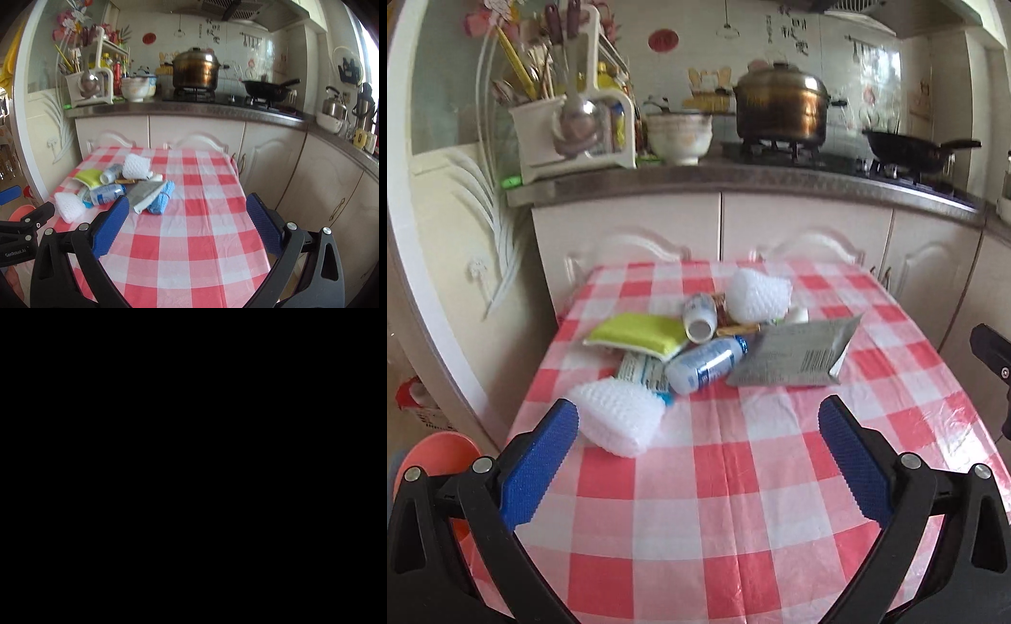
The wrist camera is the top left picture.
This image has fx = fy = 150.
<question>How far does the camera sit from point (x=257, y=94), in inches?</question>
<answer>Approx. 28.0 in.</answer>
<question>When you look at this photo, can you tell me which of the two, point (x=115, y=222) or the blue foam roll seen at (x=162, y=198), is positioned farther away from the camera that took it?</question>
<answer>The blue foam roll seen at (x=162, y=198).</answer>
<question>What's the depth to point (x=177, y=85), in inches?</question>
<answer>Approx. 27.3 in.</answer>
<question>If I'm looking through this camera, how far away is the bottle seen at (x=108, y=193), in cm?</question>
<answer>Approx. 30.3 cm.</answer>
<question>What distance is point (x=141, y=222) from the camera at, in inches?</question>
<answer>Approx. 11.1 in.</answer>
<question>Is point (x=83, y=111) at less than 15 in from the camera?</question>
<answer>No.</answer>
